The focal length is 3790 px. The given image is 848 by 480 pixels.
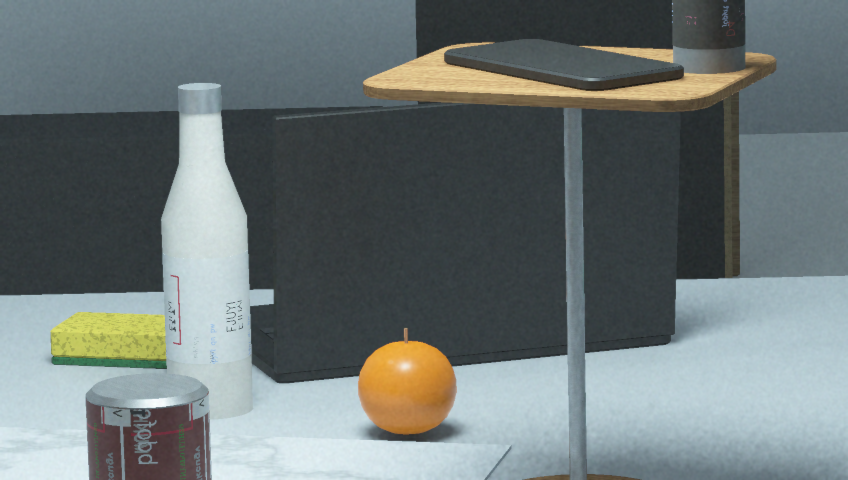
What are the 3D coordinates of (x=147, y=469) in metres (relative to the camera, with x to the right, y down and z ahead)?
(-0.164, 0.136, 2.249)

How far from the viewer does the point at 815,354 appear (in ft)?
9.179

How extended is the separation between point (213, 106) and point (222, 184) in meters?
0.055

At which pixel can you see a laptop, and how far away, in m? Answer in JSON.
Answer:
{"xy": [463, 235], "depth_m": 2.758}

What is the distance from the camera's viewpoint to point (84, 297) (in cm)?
304.8

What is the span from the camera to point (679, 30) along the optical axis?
2314 millimetres

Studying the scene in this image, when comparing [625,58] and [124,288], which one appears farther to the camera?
[124,288]

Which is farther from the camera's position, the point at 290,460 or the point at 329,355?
the point at 329,355

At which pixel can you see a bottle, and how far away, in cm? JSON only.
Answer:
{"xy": [207, 261], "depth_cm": 262.6}

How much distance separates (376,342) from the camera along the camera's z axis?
2759 millimetres

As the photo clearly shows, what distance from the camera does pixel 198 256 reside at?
2626mm

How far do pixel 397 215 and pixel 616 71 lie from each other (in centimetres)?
48.8

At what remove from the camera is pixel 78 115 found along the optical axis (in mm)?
4576

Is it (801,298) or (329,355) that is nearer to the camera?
(329,355)

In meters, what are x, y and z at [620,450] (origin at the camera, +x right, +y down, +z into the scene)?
(0.132, 0.141, 2.542)

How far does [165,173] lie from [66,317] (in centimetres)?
145.7

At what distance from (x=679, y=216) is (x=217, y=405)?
62.41 inches

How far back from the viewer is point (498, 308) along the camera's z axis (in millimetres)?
2783

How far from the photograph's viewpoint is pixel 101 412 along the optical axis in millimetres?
2253
